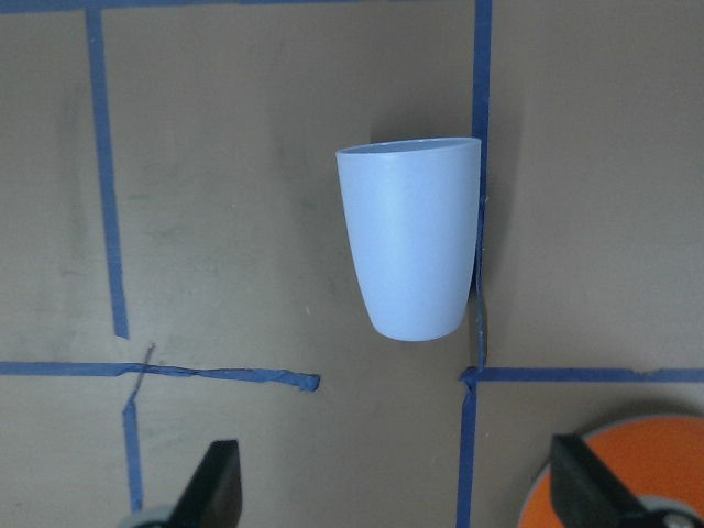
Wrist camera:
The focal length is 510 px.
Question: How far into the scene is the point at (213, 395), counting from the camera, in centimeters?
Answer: ~35.7 cm

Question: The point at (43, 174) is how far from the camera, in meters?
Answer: ~0.331 m

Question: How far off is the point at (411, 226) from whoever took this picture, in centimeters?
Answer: ~26.0 cm

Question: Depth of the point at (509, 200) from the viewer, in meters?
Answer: ~0.321 m

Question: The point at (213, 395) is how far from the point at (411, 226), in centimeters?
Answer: ~19.5 cm

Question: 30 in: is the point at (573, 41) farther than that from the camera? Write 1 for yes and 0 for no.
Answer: 0

